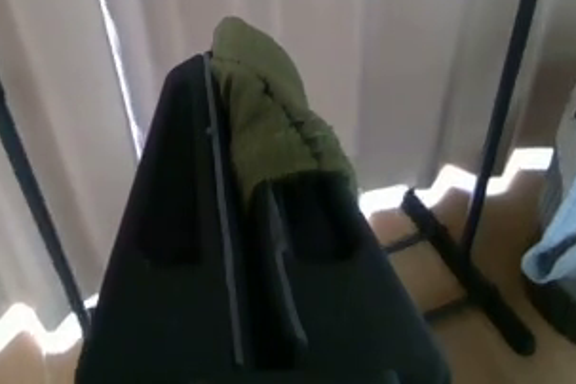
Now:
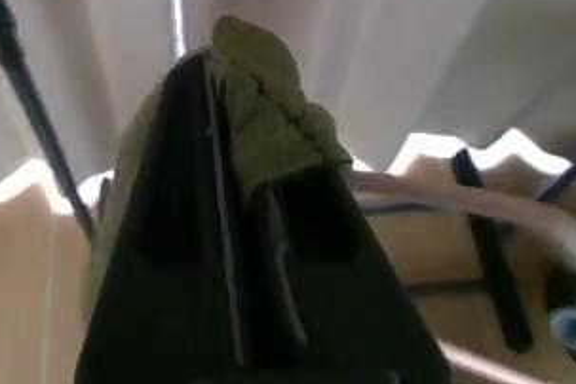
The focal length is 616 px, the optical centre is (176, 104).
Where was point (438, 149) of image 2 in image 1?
[388, 200]
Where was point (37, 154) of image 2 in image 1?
[19, 297]
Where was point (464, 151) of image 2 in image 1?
[410, 192]
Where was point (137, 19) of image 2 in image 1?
[93, 109]
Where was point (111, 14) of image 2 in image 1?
[69, 109]
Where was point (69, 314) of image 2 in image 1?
out of view
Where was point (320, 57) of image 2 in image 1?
hidden
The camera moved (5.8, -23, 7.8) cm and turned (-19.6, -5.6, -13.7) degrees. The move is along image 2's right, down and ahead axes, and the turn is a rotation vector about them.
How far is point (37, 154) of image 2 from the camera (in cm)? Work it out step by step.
Match in image 1: (19, 297)
Lens distortion: small
Without the rotation = (19, 297) rotated by (19.6, 5.6, 13.7) degrees = (72, 48)
Parallax in y = 48 - 154 = -106 px
Pixels from centre = 48 - 104 = -56 px
Depth = (focal length · move down - pixels from centre · move ahead) / parallax = (616 · (-23) - (-56) · 7.8) / (-106) = (-14168 - (-436.8)) / (-106) = -13731.2 / (-106) = 129.5 cm
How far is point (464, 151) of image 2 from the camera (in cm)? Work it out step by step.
Match in image 1: (410, 192)
Lens distortion: small
Without the rotation = (410, 192) rotated by (19.6, 5.6, 13.7) degrees = (477, 43)
Parallax in y = 43 - 151 = -108 px
Pixels from centre = 43 - 104 = -61 px
Depth = (focal length · move down - pixels from centre · move ahead) / parallax = (616 · (-23) - (-61) · 7.8) / (-108) = (-14168 - (-475.8)) / (-108) = -13692.2 / (-108) = 126.8 cm
